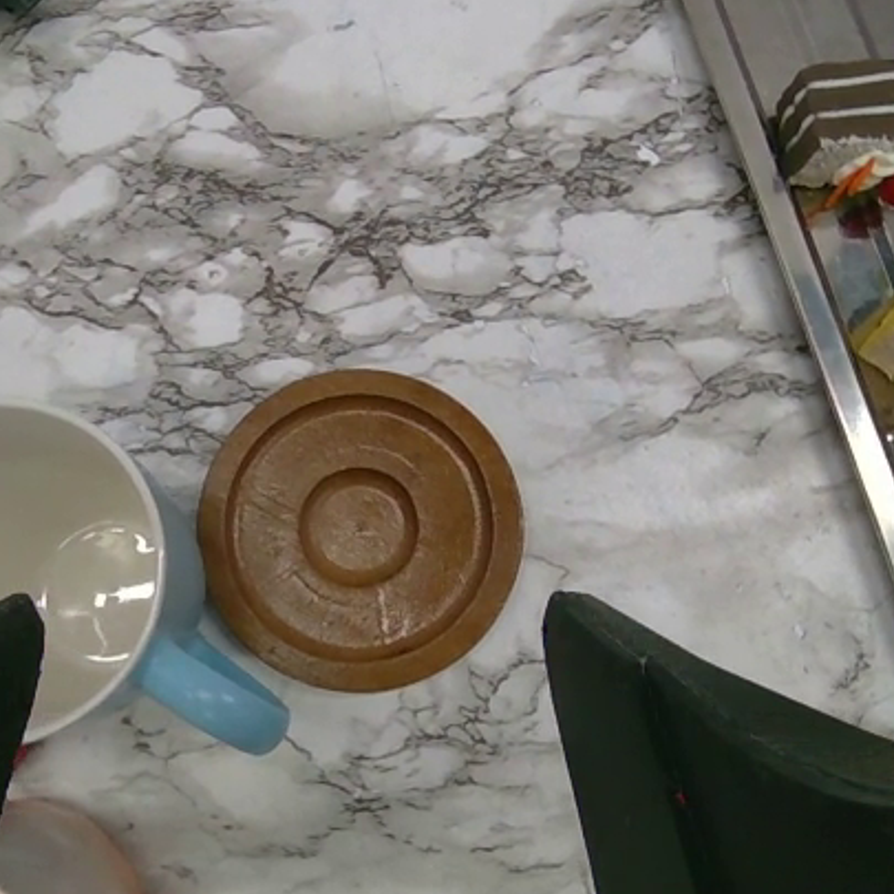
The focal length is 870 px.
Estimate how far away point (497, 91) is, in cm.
32.6
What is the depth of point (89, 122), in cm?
33.3
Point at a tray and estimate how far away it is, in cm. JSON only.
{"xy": [764, 20], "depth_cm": 32.4}
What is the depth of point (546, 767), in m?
0.285
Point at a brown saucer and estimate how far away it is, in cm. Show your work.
Location: (358, 506)
Endpoints: (360, 371), (360, 689)
Size in the image = 689 - 371 = 318 px
True size ≈ 10.7 cm
Depth = focal length * true size / size in the image = 870 * 10.7 / 318 = 29.3 cm
